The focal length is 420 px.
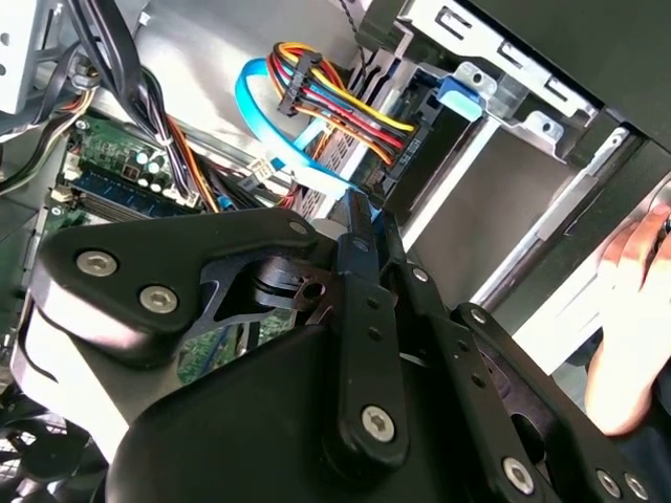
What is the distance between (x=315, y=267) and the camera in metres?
0.11

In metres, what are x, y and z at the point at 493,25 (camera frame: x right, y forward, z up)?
(0.051, 0.132, 0.072)

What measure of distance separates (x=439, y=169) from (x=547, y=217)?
49mm

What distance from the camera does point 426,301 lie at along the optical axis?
0.11m

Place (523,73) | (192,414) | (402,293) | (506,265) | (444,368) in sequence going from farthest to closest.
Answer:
(506,265) > (523,73) > (402,293) > (444,368) > (192,414)

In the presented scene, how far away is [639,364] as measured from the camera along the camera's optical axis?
422 millimetres

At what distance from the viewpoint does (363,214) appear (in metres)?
0.14

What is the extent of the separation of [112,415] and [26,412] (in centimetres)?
34.5

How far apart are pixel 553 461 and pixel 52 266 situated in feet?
0.34

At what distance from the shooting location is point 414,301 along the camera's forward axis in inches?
4.35

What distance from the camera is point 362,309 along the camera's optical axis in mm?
90

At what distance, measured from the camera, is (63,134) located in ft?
0.92

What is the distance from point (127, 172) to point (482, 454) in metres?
0.30

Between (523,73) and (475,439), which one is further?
(523,73)

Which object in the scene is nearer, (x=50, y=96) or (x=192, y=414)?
(x=192, y=414)

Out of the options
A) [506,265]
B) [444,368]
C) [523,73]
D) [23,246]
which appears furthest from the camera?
[23,246]

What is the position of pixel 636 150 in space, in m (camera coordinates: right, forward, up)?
(0.113, 0.153, 0.037)

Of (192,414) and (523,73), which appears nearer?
(192,414)

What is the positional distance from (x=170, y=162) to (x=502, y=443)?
0.752 ft

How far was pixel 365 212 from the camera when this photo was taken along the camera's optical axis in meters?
0.14

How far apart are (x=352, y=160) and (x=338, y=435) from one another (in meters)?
0.13

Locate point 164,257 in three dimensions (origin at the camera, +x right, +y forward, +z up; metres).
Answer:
(-0.033, 0.080, -0.002)

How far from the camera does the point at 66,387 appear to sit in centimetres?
7.1
